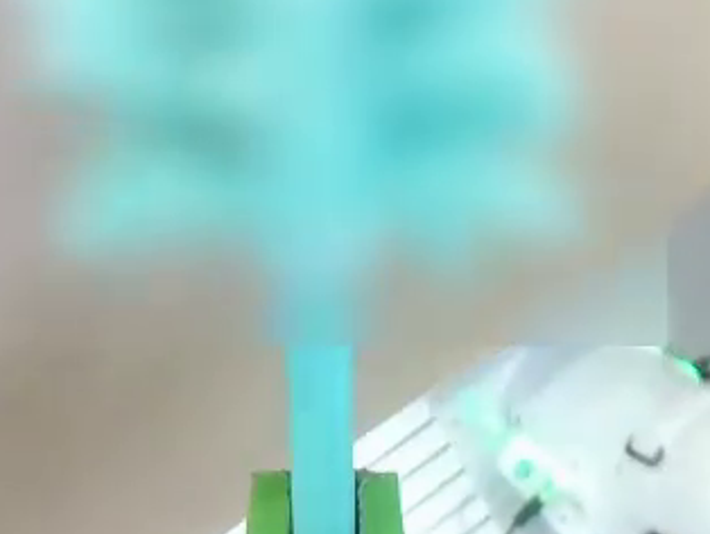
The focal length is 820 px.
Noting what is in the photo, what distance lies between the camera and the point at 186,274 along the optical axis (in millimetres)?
425

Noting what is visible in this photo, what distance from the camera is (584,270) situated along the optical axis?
51.7cm

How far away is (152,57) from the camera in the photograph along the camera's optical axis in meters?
0.093

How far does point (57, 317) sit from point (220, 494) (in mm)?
138

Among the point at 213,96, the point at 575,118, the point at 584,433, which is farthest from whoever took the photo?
the point at 584,433

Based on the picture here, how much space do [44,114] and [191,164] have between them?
0.325 metres

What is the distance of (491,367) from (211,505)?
0.971ft

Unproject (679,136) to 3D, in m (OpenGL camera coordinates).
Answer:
(0.222, 0.091, -0.529)

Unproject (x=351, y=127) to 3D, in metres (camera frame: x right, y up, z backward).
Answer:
(0.000, 0.017, -0.100)

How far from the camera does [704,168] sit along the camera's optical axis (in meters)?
0.541

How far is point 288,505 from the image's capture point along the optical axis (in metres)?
0.135

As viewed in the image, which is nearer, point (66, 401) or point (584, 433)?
point (66, 401)

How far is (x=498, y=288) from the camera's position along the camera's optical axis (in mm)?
495

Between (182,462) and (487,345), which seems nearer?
(182,462)

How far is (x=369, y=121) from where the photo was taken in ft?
0.330

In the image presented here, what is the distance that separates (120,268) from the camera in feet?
1.350
